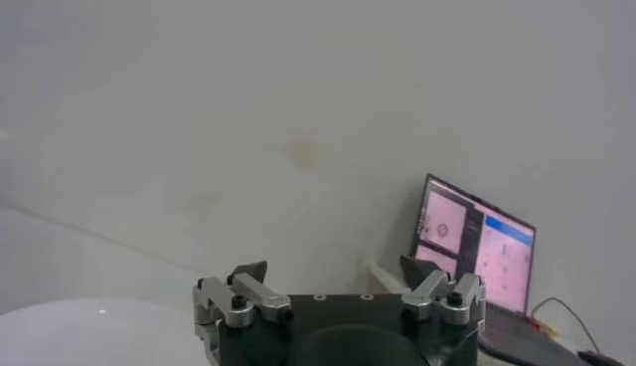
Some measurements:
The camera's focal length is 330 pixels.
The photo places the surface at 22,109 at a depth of 57.5 centimeters.
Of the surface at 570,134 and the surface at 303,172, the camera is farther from the surface at 570,134.
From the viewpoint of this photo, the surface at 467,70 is 79.2 centimeters away.
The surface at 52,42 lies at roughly 57.8 centimeters from the camera.
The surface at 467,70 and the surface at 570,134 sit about 37.5 centimeters from each other.
